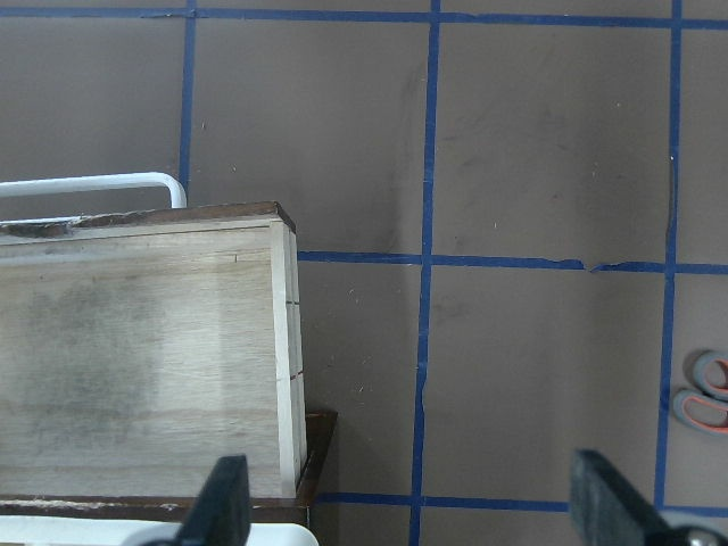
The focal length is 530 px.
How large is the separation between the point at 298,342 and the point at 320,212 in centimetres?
16.9

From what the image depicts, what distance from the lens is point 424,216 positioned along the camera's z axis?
0.522m

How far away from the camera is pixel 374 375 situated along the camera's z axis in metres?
0.524

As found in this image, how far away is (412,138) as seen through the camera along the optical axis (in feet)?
1.710

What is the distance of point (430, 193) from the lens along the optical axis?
1.710ft

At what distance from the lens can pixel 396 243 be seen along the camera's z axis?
0.523 metres

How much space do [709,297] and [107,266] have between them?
21.62 inches

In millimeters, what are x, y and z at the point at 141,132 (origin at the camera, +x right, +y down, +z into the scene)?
(-224, -143, 528)

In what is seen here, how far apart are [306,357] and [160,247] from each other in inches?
7.54

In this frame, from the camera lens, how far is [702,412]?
1.695 ft

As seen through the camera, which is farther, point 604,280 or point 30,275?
point 604,280

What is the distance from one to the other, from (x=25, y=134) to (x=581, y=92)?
557 mm

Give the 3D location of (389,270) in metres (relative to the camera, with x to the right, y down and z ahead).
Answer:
(0.024, -0.005, 0.523)

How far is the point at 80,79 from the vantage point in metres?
0.529

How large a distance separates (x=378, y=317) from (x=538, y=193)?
199mm

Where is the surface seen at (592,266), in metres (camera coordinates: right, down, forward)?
(0.222, -0.008, 0.518)

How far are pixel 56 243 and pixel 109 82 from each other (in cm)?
23.3

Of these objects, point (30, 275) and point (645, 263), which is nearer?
point (30, 275)

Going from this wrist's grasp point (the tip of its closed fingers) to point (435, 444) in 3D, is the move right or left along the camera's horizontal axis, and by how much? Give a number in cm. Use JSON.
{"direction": "right", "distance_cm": 5.7}

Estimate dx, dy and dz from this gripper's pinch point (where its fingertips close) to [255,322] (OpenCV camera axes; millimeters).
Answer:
(-97, -21, 245)

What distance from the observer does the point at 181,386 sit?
1.323 ft

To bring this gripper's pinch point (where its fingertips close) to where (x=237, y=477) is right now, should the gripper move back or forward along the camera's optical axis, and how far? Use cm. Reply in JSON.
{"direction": "back", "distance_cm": 2.7}

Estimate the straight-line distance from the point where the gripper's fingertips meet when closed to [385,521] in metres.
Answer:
0.410

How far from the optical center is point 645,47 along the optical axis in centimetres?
51.5
